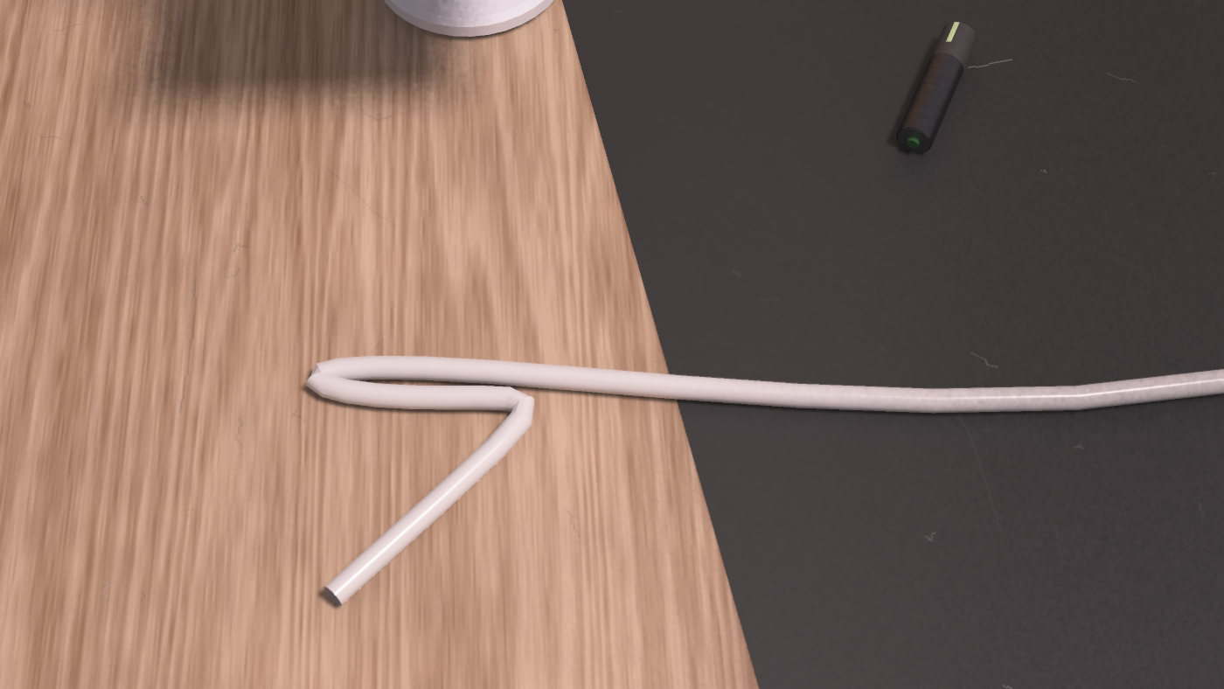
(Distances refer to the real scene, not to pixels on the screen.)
the point at [1168, 292] ↔ the point at [308, 387] distance	23.2 cm
the point at [496, 363] distance from viewpoint	46.4 cm
the point at [459, 331] depth (from camera)	47.7 cm
